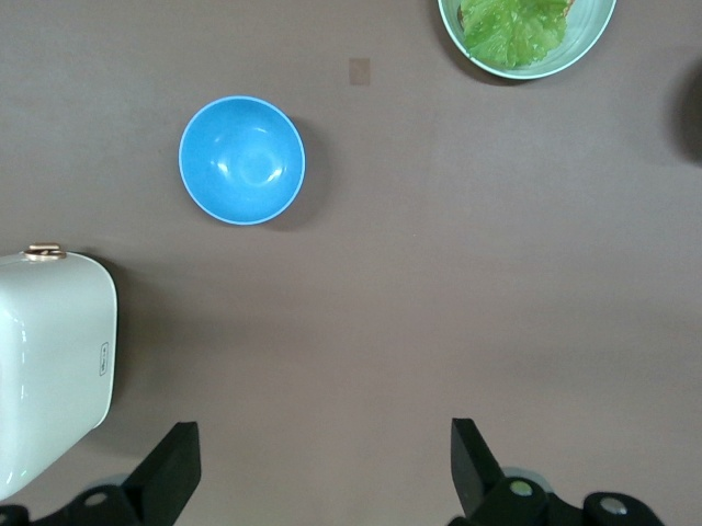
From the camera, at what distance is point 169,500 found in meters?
0.12

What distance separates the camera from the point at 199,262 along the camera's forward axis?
0.53 meters

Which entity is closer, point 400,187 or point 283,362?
point 400,187

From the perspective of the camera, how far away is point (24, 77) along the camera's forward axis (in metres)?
0.49

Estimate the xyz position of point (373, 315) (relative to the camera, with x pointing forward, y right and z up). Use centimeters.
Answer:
(54.1, 2.4, -6.0)

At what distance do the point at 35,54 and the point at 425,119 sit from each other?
0.45 m

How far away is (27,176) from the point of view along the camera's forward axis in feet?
1.66

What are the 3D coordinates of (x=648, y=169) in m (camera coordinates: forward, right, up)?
(0.512, 0.358, 0.120)

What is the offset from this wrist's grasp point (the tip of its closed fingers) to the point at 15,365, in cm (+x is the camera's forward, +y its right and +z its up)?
(21.6, -29.5, -2.6)

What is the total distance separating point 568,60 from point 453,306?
1.015 feet

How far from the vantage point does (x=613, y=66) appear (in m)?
0.49

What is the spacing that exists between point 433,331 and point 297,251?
0.658ft

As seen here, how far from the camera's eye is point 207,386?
1.823ft

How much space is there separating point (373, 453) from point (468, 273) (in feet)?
0.90

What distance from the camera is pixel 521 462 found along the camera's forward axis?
1.901ft

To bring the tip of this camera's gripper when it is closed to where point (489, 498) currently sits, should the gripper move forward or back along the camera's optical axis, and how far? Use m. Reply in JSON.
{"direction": "back", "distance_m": 0.062}

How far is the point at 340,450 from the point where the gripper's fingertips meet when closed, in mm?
450

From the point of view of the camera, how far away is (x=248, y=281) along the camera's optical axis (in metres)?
0.53

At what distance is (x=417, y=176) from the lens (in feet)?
1.68

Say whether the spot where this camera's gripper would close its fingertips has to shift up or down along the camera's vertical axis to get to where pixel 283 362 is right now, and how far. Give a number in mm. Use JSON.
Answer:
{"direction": "down", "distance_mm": 60}

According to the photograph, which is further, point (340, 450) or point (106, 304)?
point (340, 450)

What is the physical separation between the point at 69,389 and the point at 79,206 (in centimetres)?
21.6

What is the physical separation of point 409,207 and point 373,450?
0.33 metres

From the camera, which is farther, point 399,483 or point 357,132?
point 399,483

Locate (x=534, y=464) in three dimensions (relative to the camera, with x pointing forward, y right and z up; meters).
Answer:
(0.580, 0.248, -0.270)
